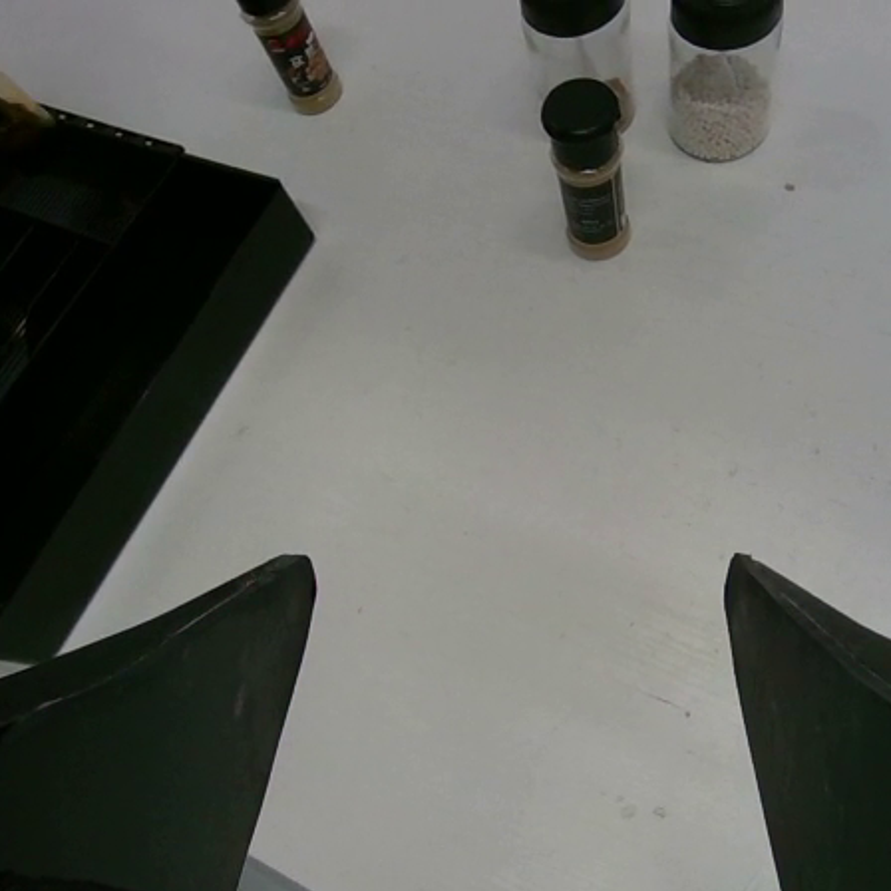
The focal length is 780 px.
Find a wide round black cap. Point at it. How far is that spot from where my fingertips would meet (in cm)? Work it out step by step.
Where the fingertips would meet: at (516, 576), depth ≈ 14.9 cm
Wide round black cap: at (581, 108), depth ≈ 39.9 cm
Forward = object depth − fingertip depth = 39.9 − 14.9 = 25.0 cm
Right of the fingertips ≈ 2.3 cm
Down from the fingertips ≈ -21.3 cm
Distance = √(forward² + right² + down²) = √(25.0² + 2.3² + (-21.3)²) = 32.9 cm
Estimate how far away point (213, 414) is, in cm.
49.2
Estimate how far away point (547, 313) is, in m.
0.483
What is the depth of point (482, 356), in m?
0.479
